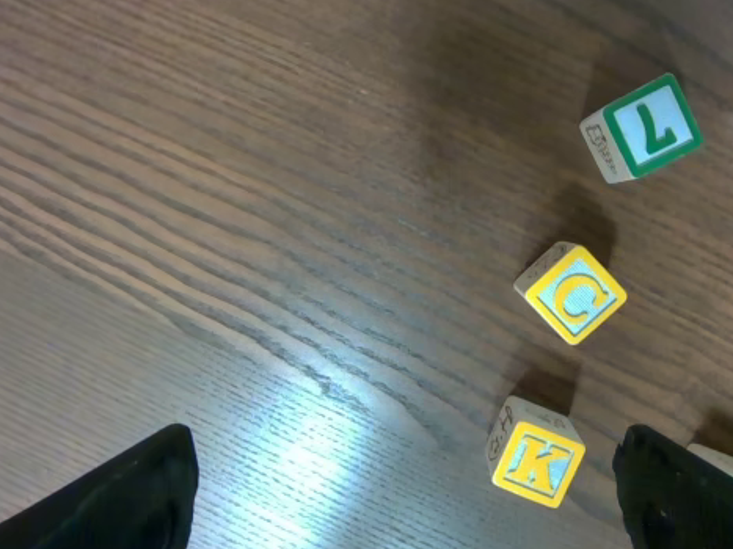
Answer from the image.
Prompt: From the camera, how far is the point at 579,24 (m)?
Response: I'd estimate 0.209 m.

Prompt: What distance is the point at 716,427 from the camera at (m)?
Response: 0.220 m from the camera.

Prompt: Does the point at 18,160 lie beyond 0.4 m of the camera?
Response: No.

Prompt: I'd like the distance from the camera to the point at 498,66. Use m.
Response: Around 0.215 m.

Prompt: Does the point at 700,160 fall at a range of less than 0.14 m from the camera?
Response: No.

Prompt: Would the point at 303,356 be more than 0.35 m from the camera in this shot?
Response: No.

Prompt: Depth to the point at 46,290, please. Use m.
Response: 0.254 m, roughly.

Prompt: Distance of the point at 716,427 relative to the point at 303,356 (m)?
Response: The distance is about 0.192 m.

